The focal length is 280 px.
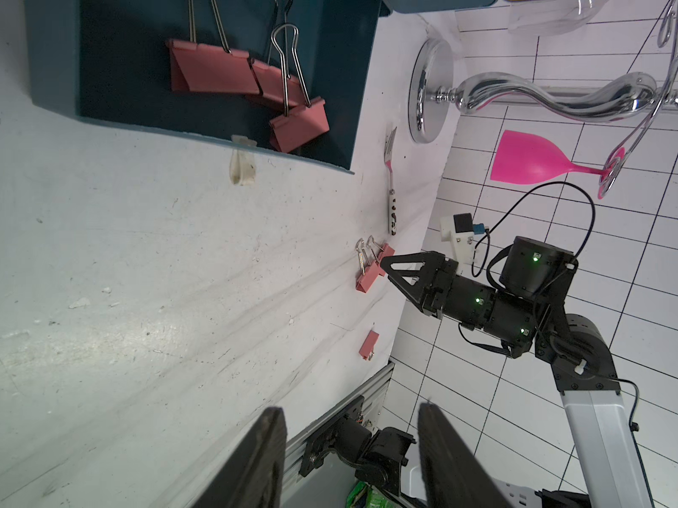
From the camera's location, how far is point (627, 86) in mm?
352

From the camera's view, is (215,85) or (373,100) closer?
(215,85)

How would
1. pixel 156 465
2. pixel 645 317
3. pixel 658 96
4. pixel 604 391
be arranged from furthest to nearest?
pixel 645 317 → pixel 658 96 → pixel 604 391 → pixel 156 465

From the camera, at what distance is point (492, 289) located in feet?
1.155

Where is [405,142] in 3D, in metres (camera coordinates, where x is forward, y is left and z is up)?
(0.479, -0.112, 0.176)

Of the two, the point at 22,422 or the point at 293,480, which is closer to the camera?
the point at 22,422

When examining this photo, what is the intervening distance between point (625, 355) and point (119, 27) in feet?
2.878

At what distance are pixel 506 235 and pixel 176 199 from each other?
2.407ft

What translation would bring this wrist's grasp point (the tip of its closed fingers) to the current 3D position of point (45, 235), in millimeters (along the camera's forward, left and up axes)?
(54, 153, 60)

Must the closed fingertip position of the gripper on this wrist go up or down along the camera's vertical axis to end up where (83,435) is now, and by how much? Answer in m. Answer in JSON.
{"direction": "down", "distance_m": 0.062}

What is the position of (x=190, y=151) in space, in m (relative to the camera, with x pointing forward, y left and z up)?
(0.197, 0.102, 0.066)

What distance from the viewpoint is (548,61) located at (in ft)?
1.905

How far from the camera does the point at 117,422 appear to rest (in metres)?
0.207

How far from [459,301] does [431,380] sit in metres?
0.525

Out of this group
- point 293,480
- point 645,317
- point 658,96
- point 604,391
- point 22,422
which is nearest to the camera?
point 22,422

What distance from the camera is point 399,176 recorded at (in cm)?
50.2

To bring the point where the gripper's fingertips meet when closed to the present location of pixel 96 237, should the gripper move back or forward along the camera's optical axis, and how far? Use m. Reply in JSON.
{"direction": "forward", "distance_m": 0.072}

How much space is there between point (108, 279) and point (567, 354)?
413mm

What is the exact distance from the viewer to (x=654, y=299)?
1.831 ft

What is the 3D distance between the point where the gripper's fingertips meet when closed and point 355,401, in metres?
0.583

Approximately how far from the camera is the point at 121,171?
0.552ft

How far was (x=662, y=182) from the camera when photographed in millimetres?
563

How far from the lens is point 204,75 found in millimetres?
176

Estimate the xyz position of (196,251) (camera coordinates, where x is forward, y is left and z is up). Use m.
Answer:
(0.222, 0.109, 0.002)

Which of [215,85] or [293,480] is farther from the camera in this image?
[293,480]

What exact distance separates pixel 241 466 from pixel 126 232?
0.167m

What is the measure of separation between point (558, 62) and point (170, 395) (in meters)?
0.825
